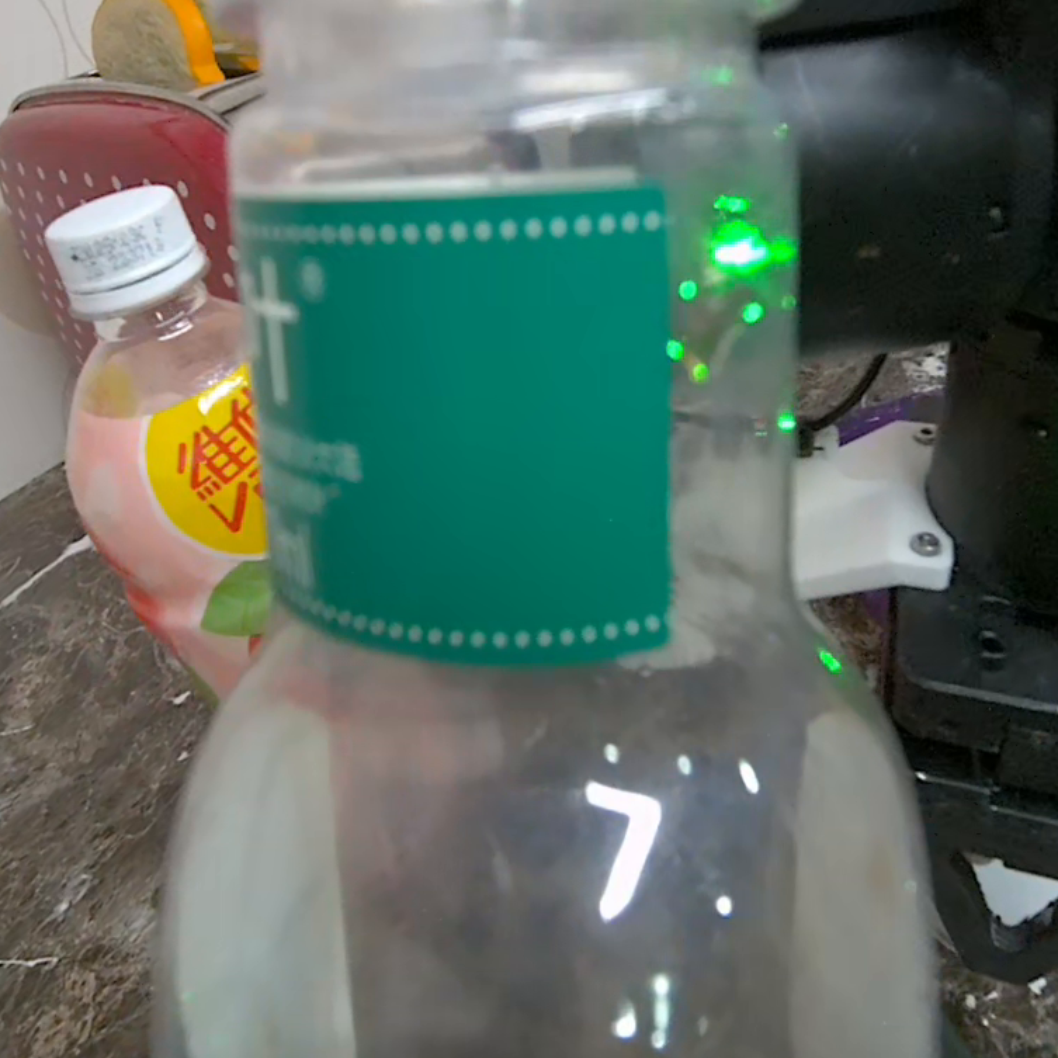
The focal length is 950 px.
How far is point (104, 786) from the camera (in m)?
0.360
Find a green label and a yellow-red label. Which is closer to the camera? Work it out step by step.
Green label: pixel (457, 328), depth ≈ 5.5 cm
Yellow-red label: pixel (204, 433), depth ≈ 21.6 cm
Comparison: 5.5 < 21.6
Closer: green label
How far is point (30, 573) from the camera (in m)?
0.484
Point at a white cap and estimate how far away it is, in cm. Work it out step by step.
Pixel: (128, 257)
Endpoints: (59, 274), (190, 227)
Span in pixels = √((190 − 59)² + (274 − 227)²) = 139 px
Real span ≈ 3.0 cm
Depth = focal length × real span / span in pixels = 950 × 3.0 / 139 = 20.5 cm
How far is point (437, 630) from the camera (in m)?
0.060
